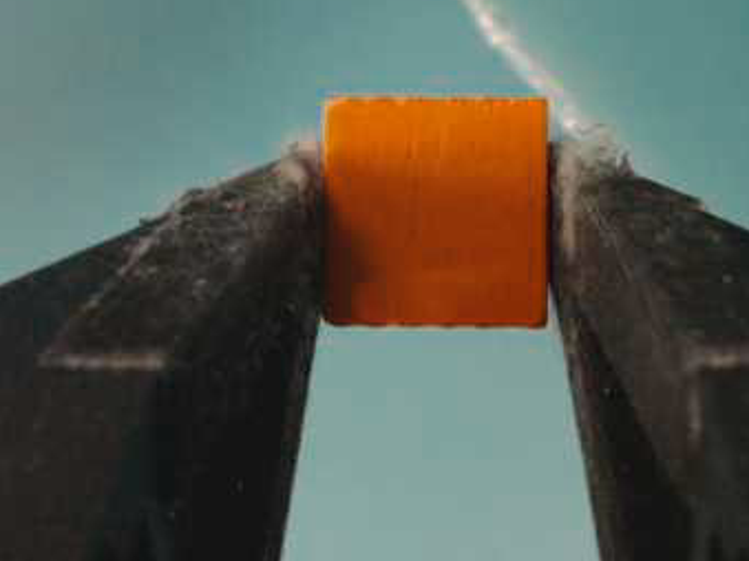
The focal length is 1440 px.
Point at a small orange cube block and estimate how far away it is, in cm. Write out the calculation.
Position in the image: (436, 182)
Endpoints: (435, 98), (435, 325)
Size in the image = 325 - 98 = 227 px
Real size ≈ 2.4 cm
Distance from the camera = focal length * real size / size in the image = 1440 * 2.4 / 227 = 15.2 cm
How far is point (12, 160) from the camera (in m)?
0.33
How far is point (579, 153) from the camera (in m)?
0.15
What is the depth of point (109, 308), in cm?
10.1
